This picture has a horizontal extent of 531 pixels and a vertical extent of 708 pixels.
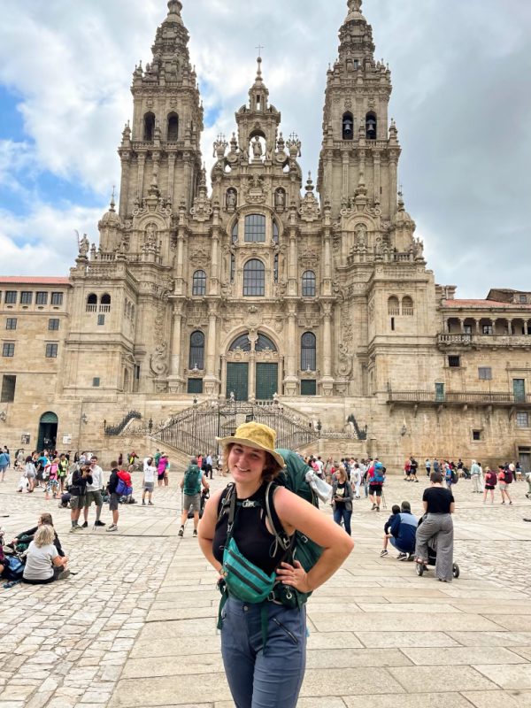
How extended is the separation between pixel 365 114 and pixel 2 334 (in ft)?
126

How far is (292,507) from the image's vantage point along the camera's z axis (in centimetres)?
283

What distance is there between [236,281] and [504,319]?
897 inches

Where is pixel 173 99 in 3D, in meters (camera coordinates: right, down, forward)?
(-9.07, -24.95, 53.50)

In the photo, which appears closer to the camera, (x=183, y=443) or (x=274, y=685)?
(x=274, y=685)

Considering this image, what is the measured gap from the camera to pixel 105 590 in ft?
25.2

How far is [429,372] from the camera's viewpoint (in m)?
40.5

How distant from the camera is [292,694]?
9.00 ft

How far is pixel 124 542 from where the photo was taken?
11656 millimetres

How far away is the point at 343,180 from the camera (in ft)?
167

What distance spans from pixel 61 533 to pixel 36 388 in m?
30.9

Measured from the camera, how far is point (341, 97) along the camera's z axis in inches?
2085

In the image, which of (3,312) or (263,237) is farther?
(263,237)

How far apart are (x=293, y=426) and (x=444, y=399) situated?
11757 mm

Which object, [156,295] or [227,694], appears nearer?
[227,694]

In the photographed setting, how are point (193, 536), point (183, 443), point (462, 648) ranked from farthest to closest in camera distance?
point (183, 443)
point (193, 536)
point (462, 648)

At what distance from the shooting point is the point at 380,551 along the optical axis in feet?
36.2

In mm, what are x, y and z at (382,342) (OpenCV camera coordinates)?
(8846, -834, 41156)

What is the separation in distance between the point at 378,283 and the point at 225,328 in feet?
46.8

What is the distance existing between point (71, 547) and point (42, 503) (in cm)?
880

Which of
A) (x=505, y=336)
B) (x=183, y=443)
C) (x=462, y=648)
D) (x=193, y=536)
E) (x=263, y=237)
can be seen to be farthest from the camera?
(x=263, y=237)

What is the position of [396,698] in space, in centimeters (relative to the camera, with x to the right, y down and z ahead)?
(97, 254, 402)

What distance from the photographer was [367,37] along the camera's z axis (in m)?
55.8
